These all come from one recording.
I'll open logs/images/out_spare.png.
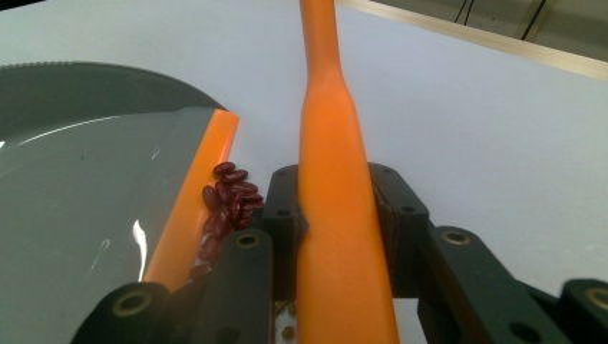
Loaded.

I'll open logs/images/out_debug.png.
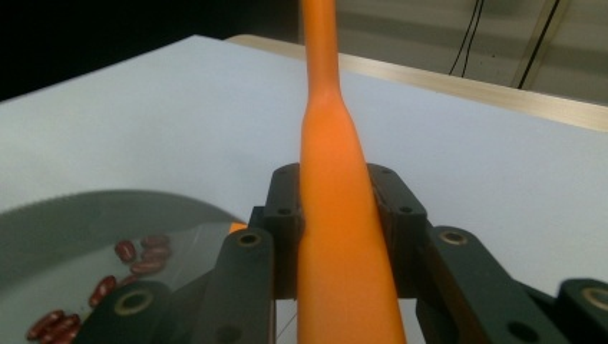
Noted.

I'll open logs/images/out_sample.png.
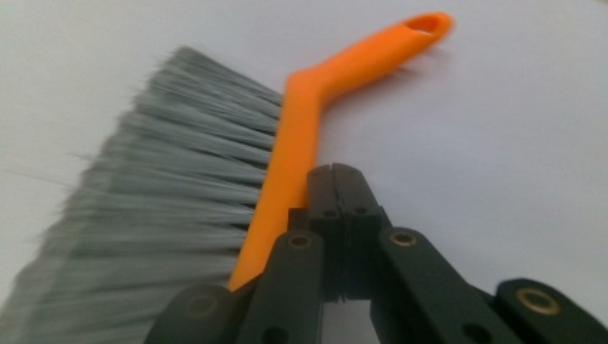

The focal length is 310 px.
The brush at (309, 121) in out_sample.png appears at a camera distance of 124 mm.
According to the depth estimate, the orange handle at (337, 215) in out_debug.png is 83 mm from the camera.
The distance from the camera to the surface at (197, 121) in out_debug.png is 300 mm.
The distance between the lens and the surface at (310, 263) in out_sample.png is 64 mm.
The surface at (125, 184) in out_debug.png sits 232 mm from the camera.
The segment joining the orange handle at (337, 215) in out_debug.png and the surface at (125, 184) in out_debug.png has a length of 205 mm.
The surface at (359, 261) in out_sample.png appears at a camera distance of 78 mm.
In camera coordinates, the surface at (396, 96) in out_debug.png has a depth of 317 mm.
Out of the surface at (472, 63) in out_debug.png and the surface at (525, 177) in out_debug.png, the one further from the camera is the surface at (472, 63) in out_debug.png.
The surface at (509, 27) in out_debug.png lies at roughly 1096 mm from the camera.
